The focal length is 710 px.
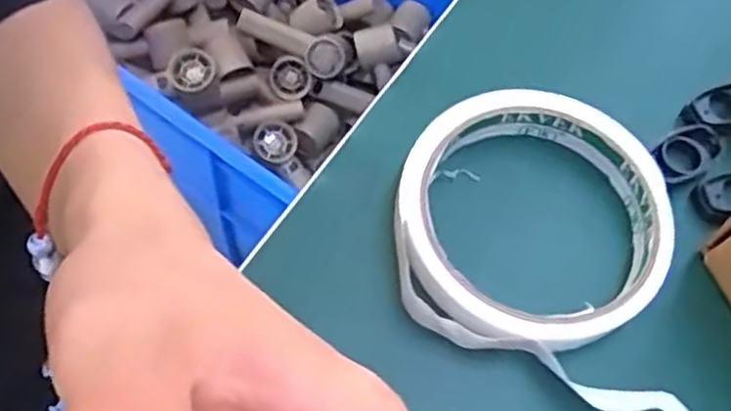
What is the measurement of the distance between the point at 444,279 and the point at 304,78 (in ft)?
2.54

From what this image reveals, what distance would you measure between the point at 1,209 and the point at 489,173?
0.26 meters

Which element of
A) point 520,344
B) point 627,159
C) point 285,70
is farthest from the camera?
point 285,70

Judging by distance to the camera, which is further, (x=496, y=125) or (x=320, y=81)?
(x=320, y=81)

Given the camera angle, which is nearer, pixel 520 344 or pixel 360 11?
pixel 520 344

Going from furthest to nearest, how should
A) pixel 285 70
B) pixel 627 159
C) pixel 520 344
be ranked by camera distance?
pixel 285 70
pixel 627 159
pixel 520 344

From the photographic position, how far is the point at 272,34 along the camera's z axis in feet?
3.15

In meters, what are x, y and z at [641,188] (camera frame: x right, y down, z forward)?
(0.097, -0.006, 0.251)

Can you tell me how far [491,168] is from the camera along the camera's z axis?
0.28 m

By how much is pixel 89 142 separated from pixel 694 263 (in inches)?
8.28

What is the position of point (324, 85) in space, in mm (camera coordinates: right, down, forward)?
(-55, -163, 975)

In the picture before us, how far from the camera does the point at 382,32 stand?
96.4 cm

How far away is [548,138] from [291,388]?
169mm

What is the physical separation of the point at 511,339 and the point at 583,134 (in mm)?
86

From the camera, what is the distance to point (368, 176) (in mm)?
253

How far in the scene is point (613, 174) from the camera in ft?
0.86

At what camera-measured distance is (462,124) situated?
253 mm

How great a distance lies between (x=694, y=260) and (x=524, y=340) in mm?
83

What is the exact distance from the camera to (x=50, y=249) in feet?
0.74

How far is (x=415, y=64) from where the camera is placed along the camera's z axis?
0.921 ft

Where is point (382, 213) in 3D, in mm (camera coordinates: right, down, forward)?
(6, 3, 249)

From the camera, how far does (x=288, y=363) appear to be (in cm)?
14.2

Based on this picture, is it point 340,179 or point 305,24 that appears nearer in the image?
point 340,179
